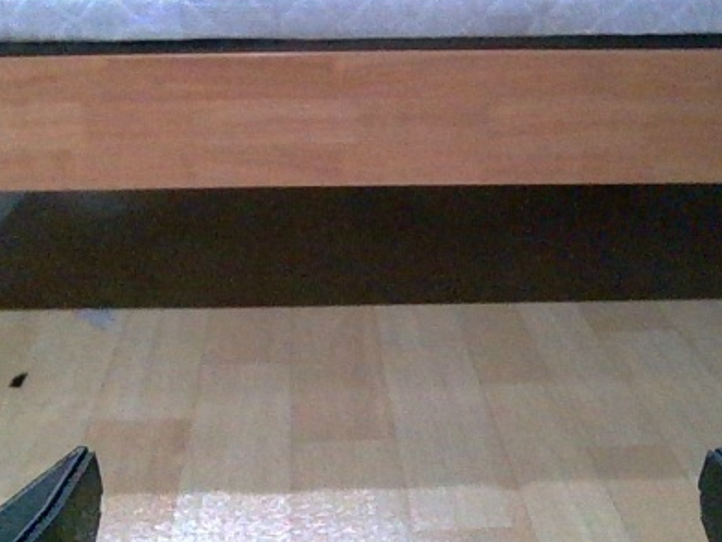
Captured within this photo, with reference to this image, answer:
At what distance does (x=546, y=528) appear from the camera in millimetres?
800

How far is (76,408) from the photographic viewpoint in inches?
37.67

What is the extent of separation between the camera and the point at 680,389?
1.008m

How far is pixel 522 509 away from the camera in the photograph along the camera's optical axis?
82.6 centimetres

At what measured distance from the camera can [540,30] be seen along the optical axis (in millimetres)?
890

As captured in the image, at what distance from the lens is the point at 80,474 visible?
9.2 centimetres

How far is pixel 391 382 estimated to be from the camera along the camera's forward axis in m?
1.028

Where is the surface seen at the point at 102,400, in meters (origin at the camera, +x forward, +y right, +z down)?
(0.974, -0.351, 0.176)

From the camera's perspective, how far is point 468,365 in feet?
3.483

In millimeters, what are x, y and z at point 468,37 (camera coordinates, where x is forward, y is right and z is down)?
(885, 126, -274)

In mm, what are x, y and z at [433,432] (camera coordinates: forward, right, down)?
(943, 93, 209)

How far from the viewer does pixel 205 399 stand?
3.229 ft
